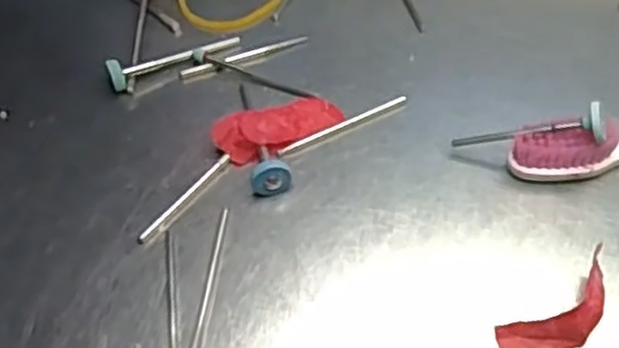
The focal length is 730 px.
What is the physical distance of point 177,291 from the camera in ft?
0.646

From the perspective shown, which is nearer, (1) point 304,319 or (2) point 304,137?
(1) point 304,319

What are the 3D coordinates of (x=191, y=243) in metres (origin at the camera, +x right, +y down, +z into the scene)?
(-0.033, 0.019, 0.206)

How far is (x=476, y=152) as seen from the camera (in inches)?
8.49

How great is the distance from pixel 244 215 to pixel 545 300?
0.283 ft

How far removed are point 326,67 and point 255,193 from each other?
2.10 inches

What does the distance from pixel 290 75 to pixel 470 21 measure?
0.065m

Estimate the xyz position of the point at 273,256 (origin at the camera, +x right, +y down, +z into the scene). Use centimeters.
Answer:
(-1.0, 2.3, 20.2)

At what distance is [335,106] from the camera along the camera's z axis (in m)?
0.228

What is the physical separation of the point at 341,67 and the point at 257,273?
0.254ft

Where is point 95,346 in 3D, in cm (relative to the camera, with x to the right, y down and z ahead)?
(-5.4, 4.4, 19.0)

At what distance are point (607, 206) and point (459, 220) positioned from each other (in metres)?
0.042

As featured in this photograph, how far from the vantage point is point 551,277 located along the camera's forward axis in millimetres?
191

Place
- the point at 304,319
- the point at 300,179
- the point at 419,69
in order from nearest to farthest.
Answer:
the point at 304,319 < the point at 300,179 < the point at 419,69

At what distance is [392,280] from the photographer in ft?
0.636

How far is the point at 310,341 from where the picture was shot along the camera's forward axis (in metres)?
0.186

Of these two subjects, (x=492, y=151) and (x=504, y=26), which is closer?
(x=492, y=151)

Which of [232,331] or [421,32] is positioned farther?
[421,32]

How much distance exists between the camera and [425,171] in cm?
21.5

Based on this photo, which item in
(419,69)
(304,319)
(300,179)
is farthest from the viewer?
(419,69)

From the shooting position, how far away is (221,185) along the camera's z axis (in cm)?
21.7

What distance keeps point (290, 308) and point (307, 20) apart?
0.108m

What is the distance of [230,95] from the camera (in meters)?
0.236
